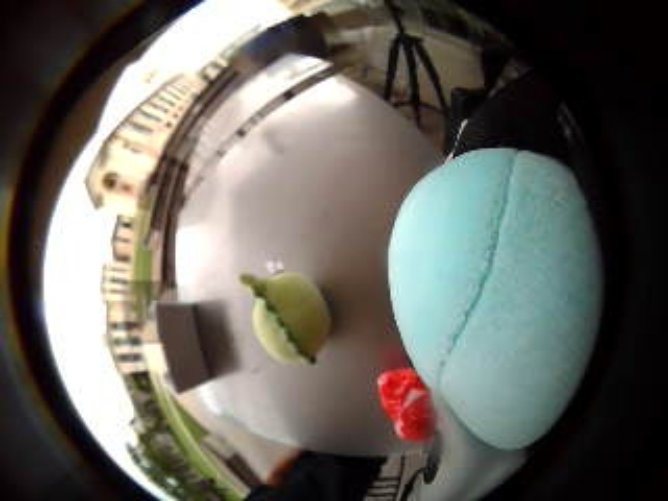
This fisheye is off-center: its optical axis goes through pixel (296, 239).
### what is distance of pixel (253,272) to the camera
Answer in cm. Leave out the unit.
34.4

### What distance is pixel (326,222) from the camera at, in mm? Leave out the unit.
274

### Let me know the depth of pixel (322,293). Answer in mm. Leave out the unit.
248

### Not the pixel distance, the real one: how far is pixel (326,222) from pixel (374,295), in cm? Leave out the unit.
14.0

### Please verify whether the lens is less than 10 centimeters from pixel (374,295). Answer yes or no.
No

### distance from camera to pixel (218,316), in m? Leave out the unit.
0.385

